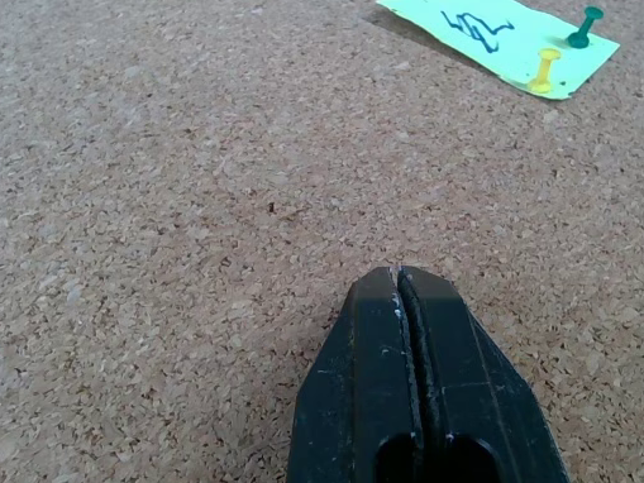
| Euclidean distance the spot at [580, 348] to the green pin at [587, 28] | 5.0 inches. |
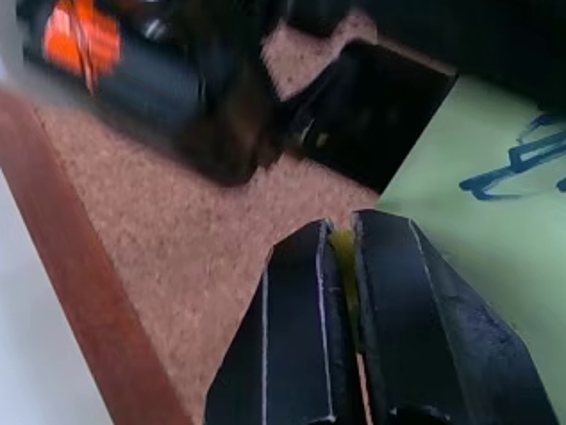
| Euclidean distance the spot at [199, 4] to the spot at [538, 99] | 1.9 inches. |
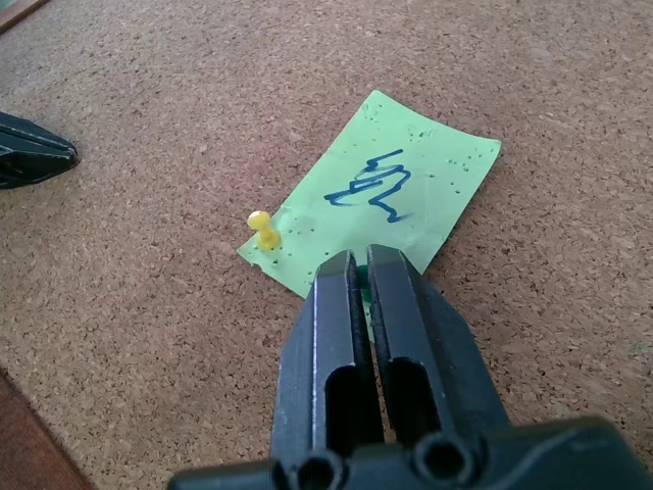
| Euclidean distance the yellow pushpin at [262, 228] to the green note at [394, 189] | 1.8 inches. |
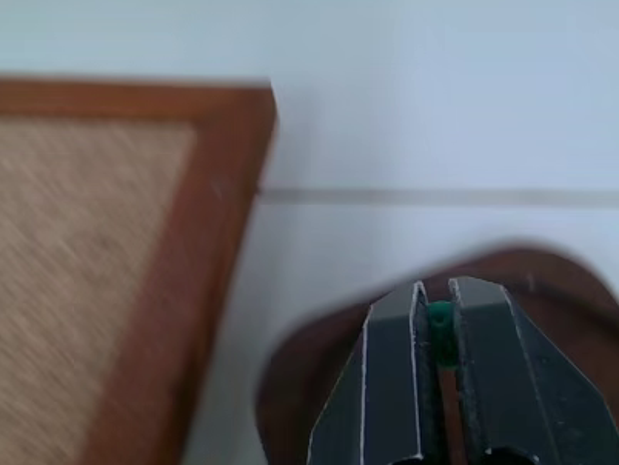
| Euclidean distance the green pushpin at [439, 319] to the spot at [230, 456] | 2.7 inches. |
